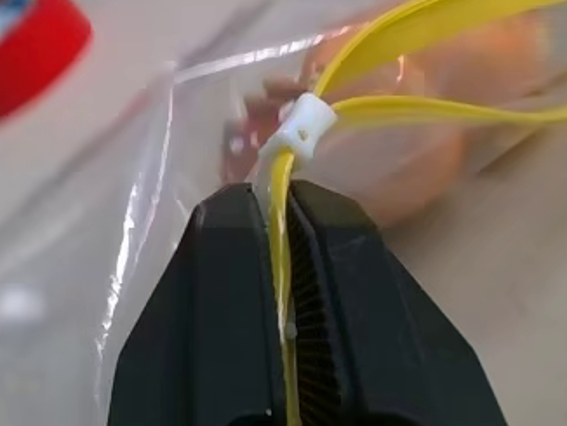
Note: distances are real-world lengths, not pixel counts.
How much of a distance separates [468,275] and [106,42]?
0.310 m

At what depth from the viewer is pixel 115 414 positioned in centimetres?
6.3

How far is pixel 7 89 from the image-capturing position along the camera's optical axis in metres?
0.402

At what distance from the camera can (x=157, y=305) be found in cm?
7.3

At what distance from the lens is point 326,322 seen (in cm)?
7.0

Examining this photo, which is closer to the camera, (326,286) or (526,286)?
(326,286)

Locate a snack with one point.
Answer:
(465, 93)

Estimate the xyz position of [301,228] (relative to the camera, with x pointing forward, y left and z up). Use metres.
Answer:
(0.082, -0.002, -0.002)

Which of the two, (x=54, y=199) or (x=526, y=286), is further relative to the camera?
(x=54, y=199)

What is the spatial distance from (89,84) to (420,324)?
1.141 feet

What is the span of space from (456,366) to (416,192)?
4.53 inches

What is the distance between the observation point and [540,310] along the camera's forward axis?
0.157 metres

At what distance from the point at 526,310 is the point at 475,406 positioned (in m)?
0.100

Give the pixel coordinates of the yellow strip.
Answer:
[280,258]

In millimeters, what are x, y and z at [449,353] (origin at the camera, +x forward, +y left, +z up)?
(69, -16, -13)

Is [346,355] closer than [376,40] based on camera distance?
Yes

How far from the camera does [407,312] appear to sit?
7.1 centimetres

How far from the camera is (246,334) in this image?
0.066 metres

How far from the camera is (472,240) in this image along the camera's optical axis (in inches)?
6.93
